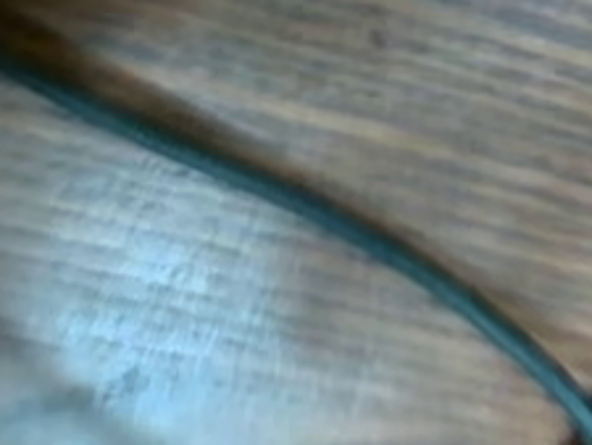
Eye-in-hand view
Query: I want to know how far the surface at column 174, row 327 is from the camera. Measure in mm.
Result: ~107 millimeters
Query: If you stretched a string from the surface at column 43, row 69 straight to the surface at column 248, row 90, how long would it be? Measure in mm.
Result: ~22 millimeters
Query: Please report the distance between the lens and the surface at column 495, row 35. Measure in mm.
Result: ~95 millimeters
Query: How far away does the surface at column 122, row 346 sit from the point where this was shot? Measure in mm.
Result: ~107 millimeters
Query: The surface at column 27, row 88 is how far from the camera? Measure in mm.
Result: ~89 millimeters
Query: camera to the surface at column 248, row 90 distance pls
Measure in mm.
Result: ~94 millimeters
